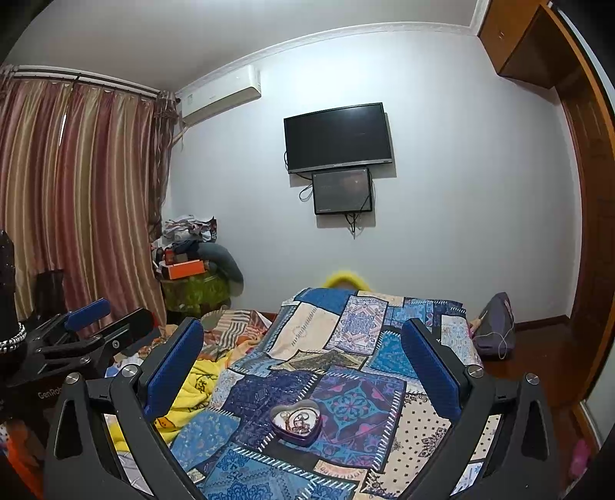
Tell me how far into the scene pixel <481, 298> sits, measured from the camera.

1.34 m

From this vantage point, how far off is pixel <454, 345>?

0.65 m

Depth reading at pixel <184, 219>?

1.83 m

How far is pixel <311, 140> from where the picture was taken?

1.53 m

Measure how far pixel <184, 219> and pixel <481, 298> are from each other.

2.43 m

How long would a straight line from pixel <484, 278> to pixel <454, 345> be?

1.04 m

